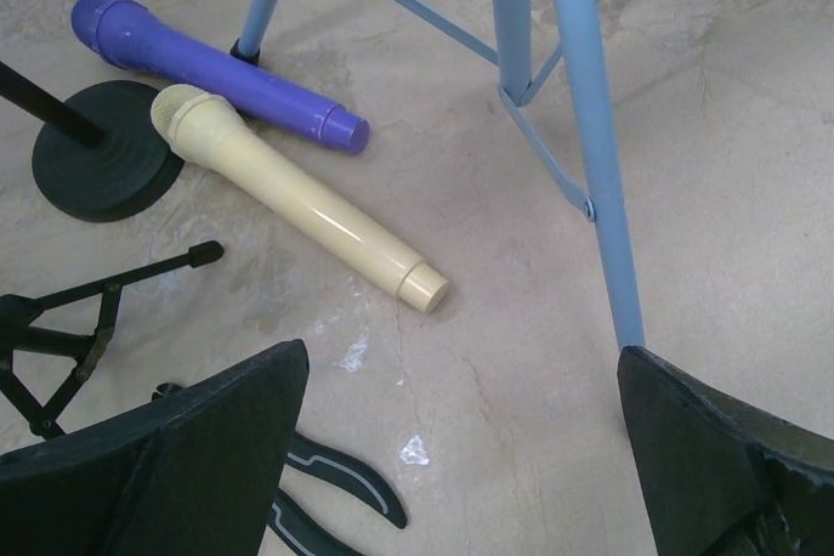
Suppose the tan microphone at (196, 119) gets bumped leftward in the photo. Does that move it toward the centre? no
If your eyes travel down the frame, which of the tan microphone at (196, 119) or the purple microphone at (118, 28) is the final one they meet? the tan microphone
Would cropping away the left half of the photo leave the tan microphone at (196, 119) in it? no
